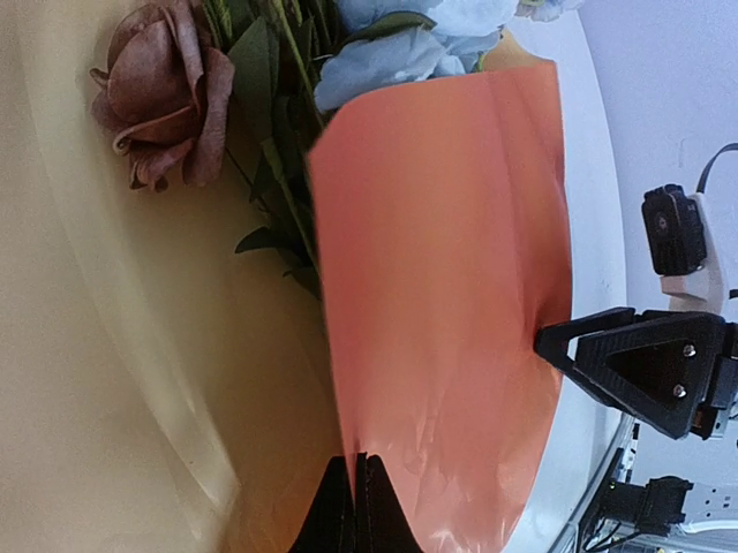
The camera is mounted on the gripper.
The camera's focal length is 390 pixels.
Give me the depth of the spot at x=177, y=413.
10.9 cm
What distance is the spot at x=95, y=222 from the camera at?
9.4 cm
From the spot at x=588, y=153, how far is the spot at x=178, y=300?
45.1 cm
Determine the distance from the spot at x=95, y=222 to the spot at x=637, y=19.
72.1 cm
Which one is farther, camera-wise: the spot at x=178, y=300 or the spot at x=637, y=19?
the spot at x=637, y=19
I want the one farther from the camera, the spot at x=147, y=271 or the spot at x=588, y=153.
the spot at x=588, y=153
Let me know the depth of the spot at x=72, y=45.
8.4 cm
